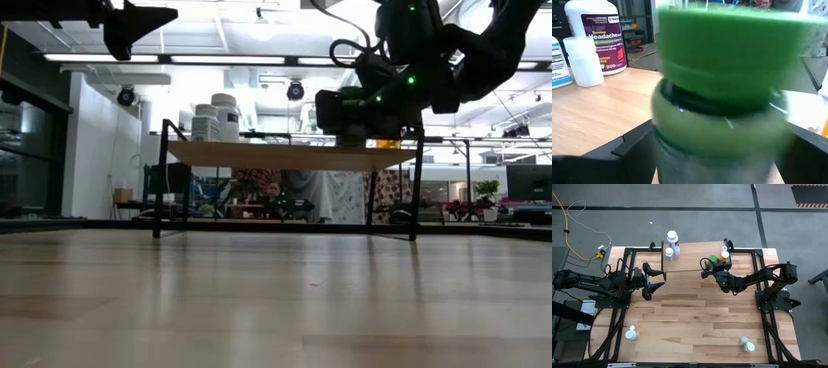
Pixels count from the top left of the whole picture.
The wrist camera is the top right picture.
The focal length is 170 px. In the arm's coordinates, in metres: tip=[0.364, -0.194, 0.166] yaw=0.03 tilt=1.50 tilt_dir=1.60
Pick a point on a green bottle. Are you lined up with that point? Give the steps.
Green bottle: pixel (727, 76)
Where the gripper would land if it went straight down: (714, 157)
Gap right in the picture ≈ -0.001 m
Gap up in the picture ≈ -0.042 m, after correcting for the viewing angle (in raw pixels, the point is above the landing spot)
Picture right, in the arm's axes = (cos(yaw), sin(yaw)) = (cos(0.03), sin(0.03)) = (1.000, 0.030)
Picture up, in the arm's axes = (-sin(yaw), cos(yaw)) = (-0.030, 1.000)
Move = gap right × picture right + gap up × picture up = -0.001 × (1.000, 0.030) + (-0.042) × (-0.030, 1.000) = (0.000, -0.042) m
Target = tip + move = (0.364, -0.194) + (0.000, -0.042) = (0.364, -0.236) m
Length of the move = √(0.000² + (-0.042)²) = 0.042 m
Lined up (within 0.02 m)? 0.042 ≥ 0.02, so no
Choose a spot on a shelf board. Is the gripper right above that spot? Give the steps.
Shelf board: pixel (594, 112)
Where the gripper would land if it went straight down: (714, 157)
Gap right in the picture ≈ -0.118 m
Gap up in the picture ≈ 0.052 m
Picture right, in the arm's axes = (cos(yaw), sin(yaw)) = (cos(0.03), sin(0.03)) = (1.000, 0.030)
Picture up, in the arm's axes = (-sin(yaw), cos(yaw)) = (-0.030, 1.000)
Move = gap right × picture right + gap up × picture up = -0.118 × (1.000, 0.030) + 0.052 × (-0.030, 1.000) = (-0.120, 0.048) m
Target = tip + move = (0.364, -0.194) + (-0.120, 0.048) = (0.244, -0.146) m
Length of the move = √((-0.120)² + 0.048²) = 0.129 m
Lined up (within 0.02 m)? 0.129 ≥ 0.02, so no
